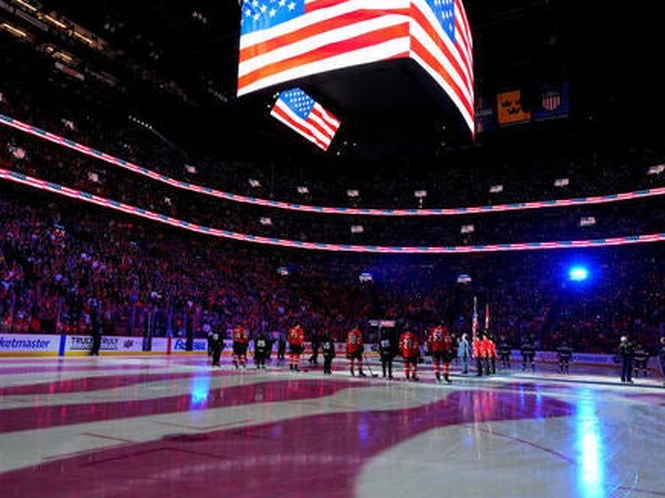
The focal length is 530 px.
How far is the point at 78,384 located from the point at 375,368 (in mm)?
16417

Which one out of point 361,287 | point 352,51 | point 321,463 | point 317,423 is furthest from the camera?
point 361,287

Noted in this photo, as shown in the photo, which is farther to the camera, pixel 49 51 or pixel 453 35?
pixel 49 51

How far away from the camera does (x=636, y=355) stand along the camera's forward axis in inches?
1080

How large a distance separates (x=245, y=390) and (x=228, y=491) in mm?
8474

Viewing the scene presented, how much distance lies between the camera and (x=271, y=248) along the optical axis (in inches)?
2069

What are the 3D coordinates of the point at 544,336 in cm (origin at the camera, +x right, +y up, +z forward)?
(1659, -690, 4344)

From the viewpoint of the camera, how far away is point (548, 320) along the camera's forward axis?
146 feet

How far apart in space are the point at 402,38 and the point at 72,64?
29.4 metres

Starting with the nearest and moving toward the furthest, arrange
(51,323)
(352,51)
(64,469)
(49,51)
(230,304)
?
(64,469)
(352,51)
(51,323)
(49,51)
(230,304)

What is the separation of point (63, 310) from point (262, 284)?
21697 millimetres

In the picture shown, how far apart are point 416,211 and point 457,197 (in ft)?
14.0

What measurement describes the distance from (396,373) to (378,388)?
8.52 meters

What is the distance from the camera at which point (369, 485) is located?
4564mm

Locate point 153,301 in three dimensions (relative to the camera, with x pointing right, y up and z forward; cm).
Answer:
(-1136, -335, 3265)

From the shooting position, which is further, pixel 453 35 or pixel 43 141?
pixel 43 141

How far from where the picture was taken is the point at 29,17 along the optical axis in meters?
27.5

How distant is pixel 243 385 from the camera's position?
1357 centimetres

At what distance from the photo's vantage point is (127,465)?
15.7 feet

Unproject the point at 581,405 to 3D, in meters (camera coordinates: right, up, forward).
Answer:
(5.51, -3.49, 12.40)

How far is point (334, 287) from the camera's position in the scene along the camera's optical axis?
51.2 meters

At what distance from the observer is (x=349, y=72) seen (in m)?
12.4

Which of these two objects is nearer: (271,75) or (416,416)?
(416,416)
